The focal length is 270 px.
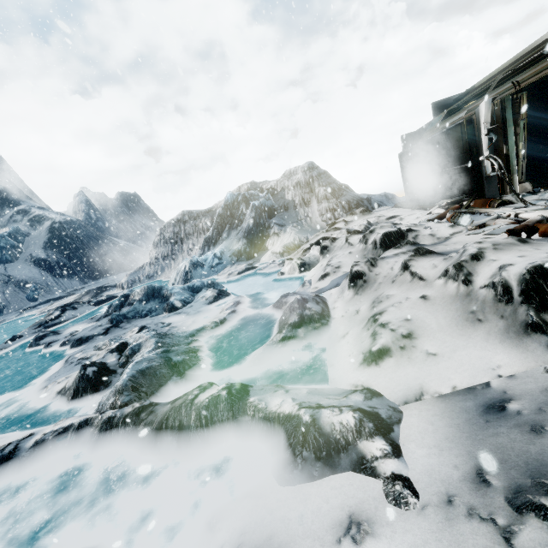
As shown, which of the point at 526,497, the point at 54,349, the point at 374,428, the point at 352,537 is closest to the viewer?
the point at 526,497

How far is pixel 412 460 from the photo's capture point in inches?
100

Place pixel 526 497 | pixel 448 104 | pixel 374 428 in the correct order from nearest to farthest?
pixel 526 497, pixel 374 428, pixel 448 104

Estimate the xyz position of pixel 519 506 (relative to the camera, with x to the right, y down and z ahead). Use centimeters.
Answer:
(157, 148, 175)

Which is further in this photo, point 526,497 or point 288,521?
point 288,521

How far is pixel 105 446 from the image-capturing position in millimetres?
4367

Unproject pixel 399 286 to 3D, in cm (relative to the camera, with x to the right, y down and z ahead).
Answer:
(245, 24, 536)

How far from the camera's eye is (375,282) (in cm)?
616

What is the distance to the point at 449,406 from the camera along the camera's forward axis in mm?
2973

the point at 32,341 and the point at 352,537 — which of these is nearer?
the point at 352,537

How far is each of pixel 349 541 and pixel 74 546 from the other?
3.13 metres

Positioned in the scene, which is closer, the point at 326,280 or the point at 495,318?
the point at 495,318

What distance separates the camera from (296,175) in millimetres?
21984

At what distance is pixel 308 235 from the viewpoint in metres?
17.1

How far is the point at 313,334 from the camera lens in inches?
230

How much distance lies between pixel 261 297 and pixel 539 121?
17488 mm

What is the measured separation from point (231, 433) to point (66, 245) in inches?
1814

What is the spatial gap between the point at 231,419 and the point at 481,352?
3409 millimetres

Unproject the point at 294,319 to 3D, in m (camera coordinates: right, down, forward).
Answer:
(0.48, 1.05, 6.28)

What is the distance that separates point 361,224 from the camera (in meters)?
11.7

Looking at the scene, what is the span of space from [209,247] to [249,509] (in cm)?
1927

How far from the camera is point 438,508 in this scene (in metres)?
2.06

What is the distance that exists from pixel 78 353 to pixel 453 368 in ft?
33.3
